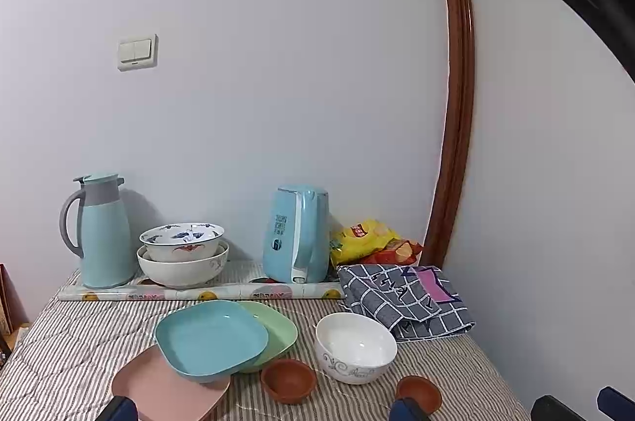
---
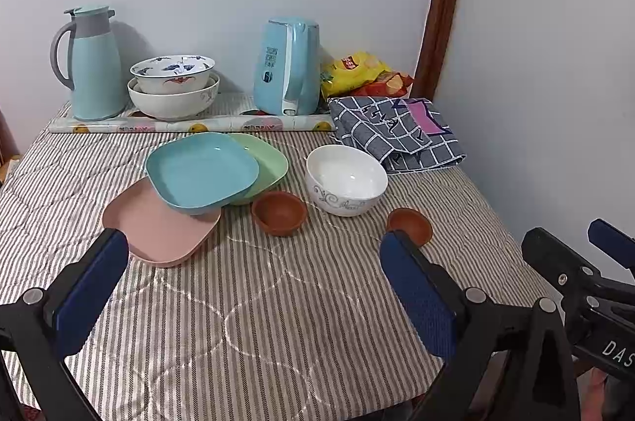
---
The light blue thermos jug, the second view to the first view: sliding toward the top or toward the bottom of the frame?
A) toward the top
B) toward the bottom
B
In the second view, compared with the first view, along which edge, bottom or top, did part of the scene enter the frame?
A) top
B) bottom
B
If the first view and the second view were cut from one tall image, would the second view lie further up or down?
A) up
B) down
B
